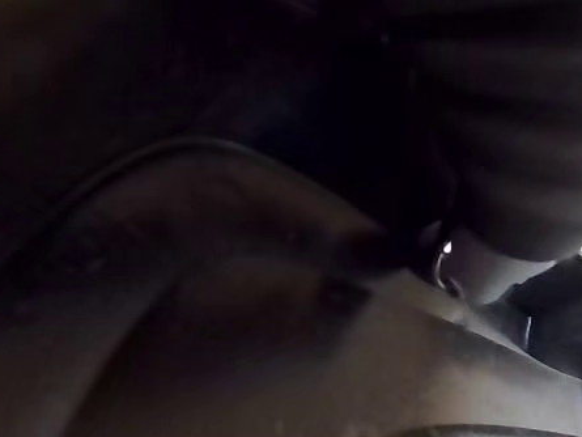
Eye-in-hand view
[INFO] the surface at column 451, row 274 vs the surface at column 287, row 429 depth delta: 3.0 centimetres
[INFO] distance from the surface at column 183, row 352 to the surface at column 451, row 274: 7.0 centimetres
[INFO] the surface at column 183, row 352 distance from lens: 7.0 centimetres
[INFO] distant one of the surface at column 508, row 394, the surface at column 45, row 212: the surface at column 508, row 394
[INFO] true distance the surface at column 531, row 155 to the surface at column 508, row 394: 6.9 centimetres
